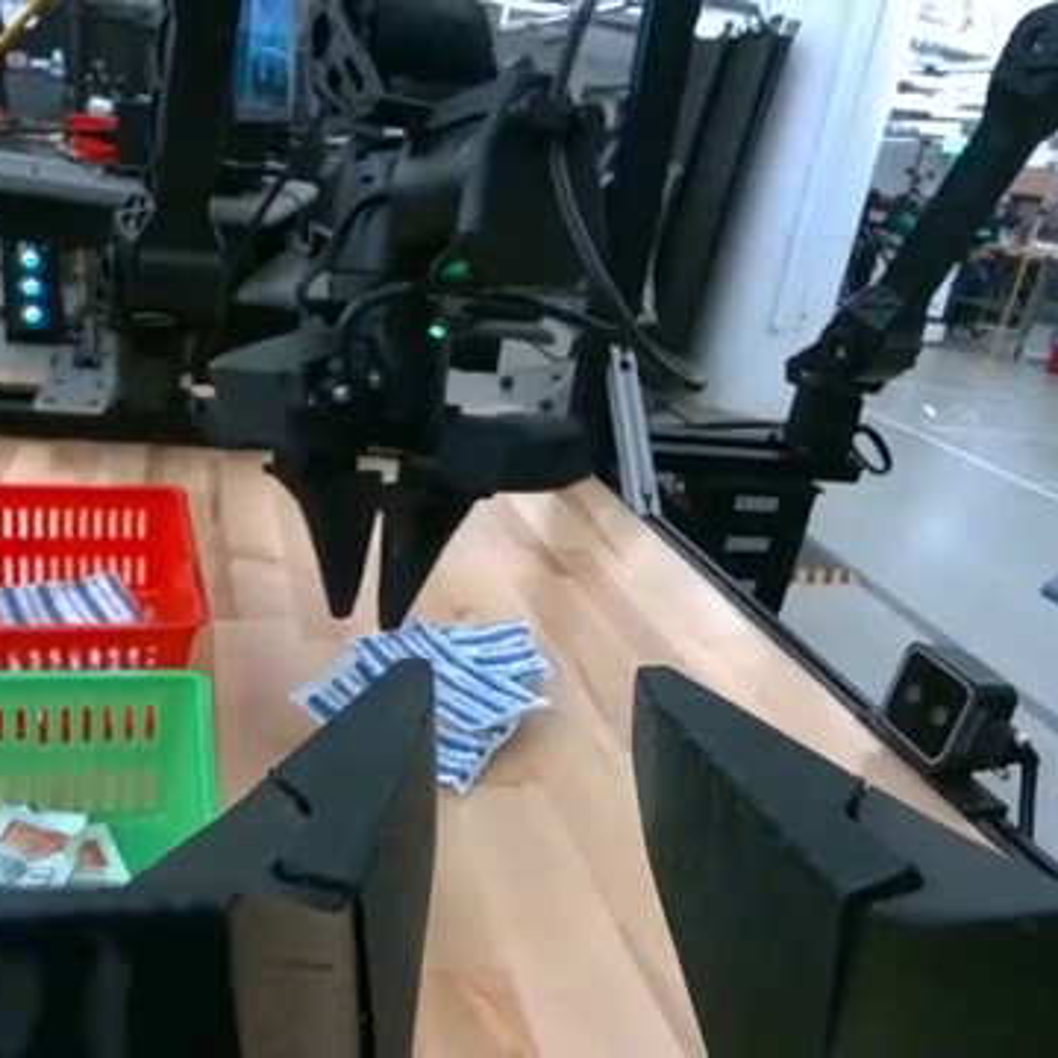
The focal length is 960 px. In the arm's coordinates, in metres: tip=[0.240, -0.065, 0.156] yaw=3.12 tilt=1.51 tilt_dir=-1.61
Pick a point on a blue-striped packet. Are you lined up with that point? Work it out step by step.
Blue-striped packet: at (92, 601)
Where the gripper would land if lowered vertically: below the image
Gap right in the image: about -0.155 m
Gap up in the image: about 0.293 m
Image right, in the arm's axes = (cos(yaw), sin(yaw)) = (cos(3.12), sin(3.12)) = (-1.000, 0.022)
Image up, in the arm's axes = (-sin(yaw), cos(yaw)) = (-0.022, -1.000)
Move = gap right * image right + gap up * image up = -0.155 * (-1.000, 0.022) + 0.293 * (-0.022, -1.000) = (0.149, -0.296) m
Target = tip + move = (0.240, -0.065) + (0.149, -0.296) = (0.389, -0.361) m
Distance to move = sqrt(0.149^2 + (-0.296)^2) = 0.331 m
Lined up (within 0.02 m)? 0.331 >= 0.02, so no
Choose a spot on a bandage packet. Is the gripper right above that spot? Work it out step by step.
Bandage packet: at (27, 850)
Where the gripper would land if lowered vertically: below the image
Gap right in the image: about -0.124 m
Gap up in the image: about 0.143 m
Image right, in the arm's axes = (cos(yaw), sin(yaw)) = (cos(3.12), sin(3.12)) = (-1.000, 0.022)
Image up, in the arm's axes = (-sin(yaw), cos(yaw)) = (-0.022, -1.000)
Move = gap right * image right + gap up * image up = -0.124 * (-1.000, 0.022) + 0.143 * (-0.022, -1.000) = (0.121, -0.146) m
Target = tip + move = (0.240, -0.065) + (0.121, -0.146) = (0.361, -0.211) m
Distance to move = sqrt(0.121^2 + (-0.146)^2) = 0.190 m
Lined up (within 0.02 m)? 0.190 >= 0.02, so no
